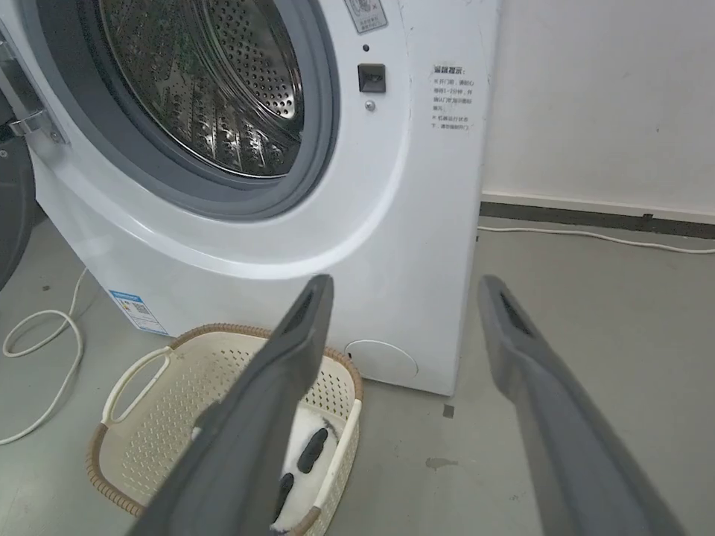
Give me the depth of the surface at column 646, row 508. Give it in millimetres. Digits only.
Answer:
49
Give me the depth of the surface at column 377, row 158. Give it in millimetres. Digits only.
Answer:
339
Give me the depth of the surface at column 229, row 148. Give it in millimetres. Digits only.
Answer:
566
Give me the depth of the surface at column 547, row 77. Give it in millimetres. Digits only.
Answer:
673
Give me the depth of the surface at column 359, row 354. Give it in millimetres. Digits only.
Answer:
544
